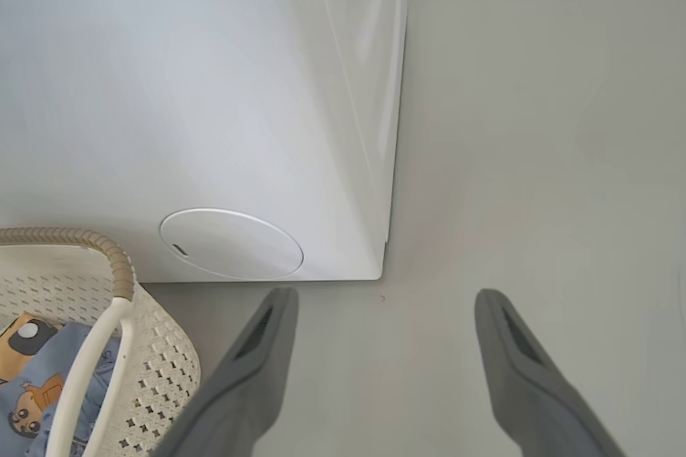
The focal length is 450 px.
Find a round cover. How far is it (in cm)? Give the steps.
Pixel: (230, 243)
Edges: (159, 226), (300, 266)
Apparent size = √((300 − 159)² + (266 − 226)²) = 147 px
Real size ≈ 10.6 cm
Depth = focal length × real size / apparent size = 450 × 10.6 / 147 = 32.4 cm
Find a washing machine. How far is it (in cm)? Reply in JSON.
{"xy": [153, 81], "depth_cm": 22.0}
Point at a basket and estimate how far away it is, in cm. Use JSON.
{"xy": [153, 347], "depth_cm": 29.0}
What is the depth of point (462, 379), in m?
0.360
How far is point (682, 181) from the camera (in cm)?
42.0
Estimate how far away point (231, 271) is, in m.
0.365
